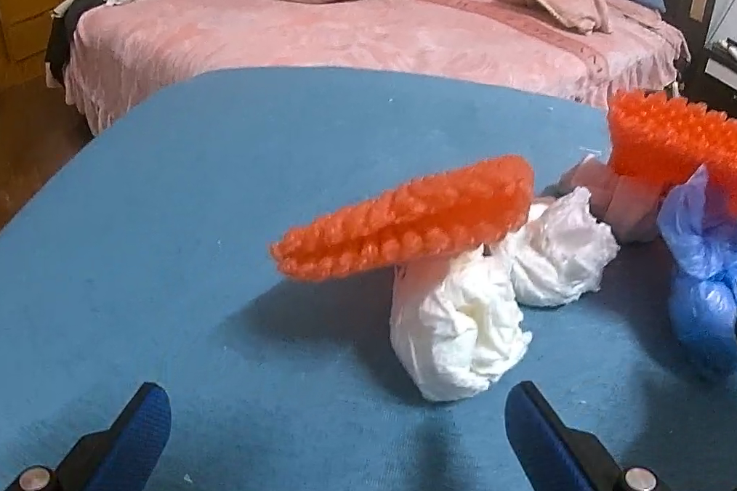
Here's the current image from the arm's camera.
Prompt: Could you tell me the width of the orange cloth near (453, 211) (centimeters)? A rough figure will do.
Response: about 2 cm

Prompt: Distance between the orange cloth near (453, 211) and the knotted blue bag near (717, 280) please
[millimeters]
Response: about 140 mm

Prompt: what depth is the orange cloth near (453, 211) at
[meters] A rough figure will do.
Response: about 0.10 m

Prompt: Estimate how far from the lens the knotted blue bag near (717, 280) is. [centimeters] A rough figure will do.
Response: about 14 cm

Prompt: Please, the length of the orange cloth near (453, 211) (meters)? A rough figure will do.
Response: about 0.07 m

